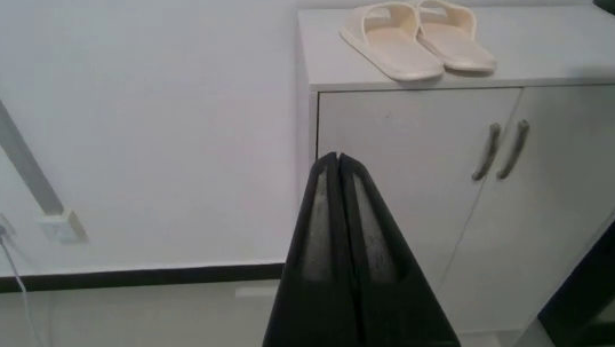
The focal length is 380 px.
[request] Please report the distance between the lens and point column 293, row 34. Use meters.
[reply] 0.557 meters
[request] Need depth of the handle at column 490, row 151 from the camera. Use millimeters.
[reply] 417 millimeters
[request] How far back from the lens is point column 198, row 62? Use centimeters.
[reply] 57.0 centimeters
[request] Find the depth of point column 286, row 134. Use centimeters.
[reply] 66.1 centimeters
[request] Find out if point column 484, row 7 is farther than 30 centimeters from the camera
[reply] yes
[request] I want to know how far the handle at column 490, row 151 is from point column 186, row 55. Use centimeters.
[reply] 43.8 centimeters
